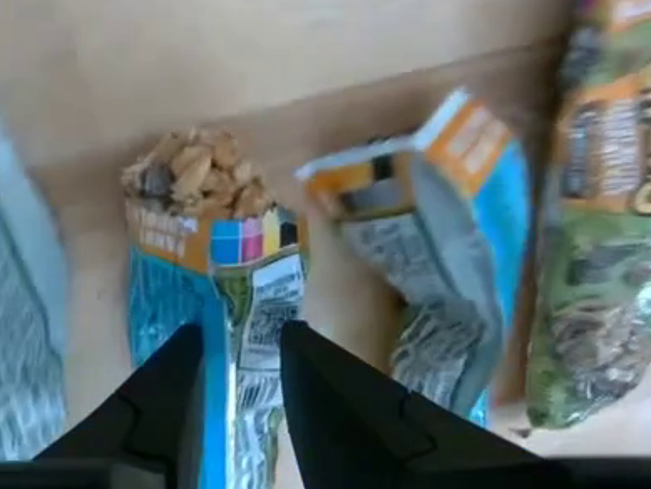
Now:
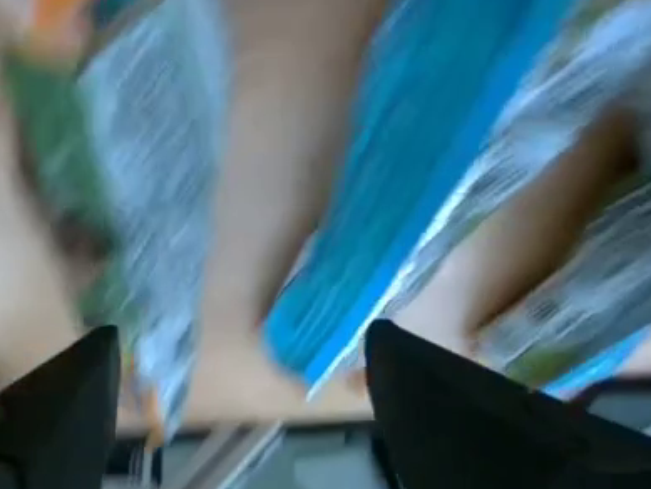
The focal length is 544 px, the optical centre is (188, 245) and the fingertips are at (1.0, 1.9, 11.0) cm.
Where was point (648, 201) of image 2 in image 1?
[420, 332]
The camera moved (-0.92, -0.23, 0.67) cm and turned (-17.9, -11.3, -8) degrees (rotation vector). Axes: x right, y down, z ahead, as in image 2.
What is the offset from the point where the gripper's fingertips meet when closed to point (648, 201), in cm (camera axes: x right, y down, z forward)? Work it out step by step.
Same point in image 1: (420, 332)
Lens distortion: too large to triangulate
Depth by eye ≈ 10.8 cm
Right of the camera ≈ 9.3 cm
Down from the camera ≈ -0.9 cm
Offset = (right, down, depth) - fingertips = (9.3, -0.9, 10.8) - (1.0, 1.9, 11.0) = (8.3, -2.8, -0.2) cm
Would closing now pinch that exact spot? no
